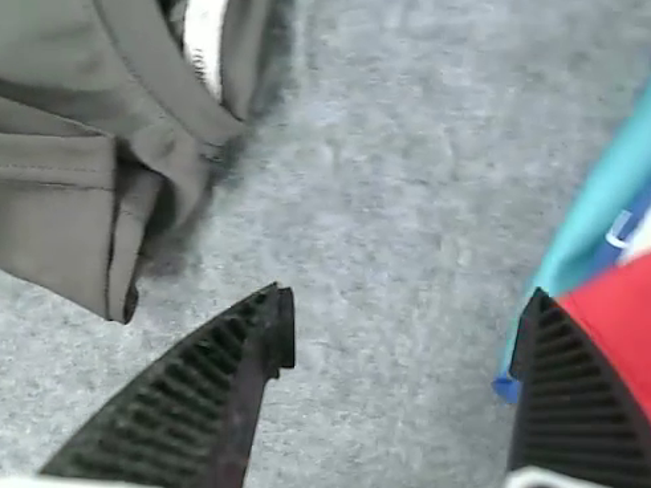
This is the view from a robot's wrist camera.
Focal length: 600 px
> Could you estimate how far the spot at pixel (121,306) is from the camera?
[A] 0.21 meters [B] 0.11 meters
[A] 0.21 meters
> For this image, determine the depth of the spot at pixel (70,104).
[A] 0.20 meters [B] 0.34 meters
[A] 0.20 meters
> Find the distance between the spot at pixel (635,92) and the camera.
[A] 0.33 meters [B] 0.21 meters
[B] 0.21 meters
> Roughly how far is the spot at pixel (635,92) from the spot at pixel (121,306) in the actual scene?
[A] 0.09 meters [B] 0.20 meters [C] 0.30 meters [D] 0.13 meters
[B] 0.20 meters
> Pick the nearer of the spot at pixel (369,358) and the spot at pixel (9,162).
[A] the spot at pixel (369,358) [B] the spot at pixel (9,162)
[B] the spot at pixel (9,162)
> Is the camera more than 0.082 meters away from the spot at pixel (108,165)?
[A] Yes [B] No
[A] Yes
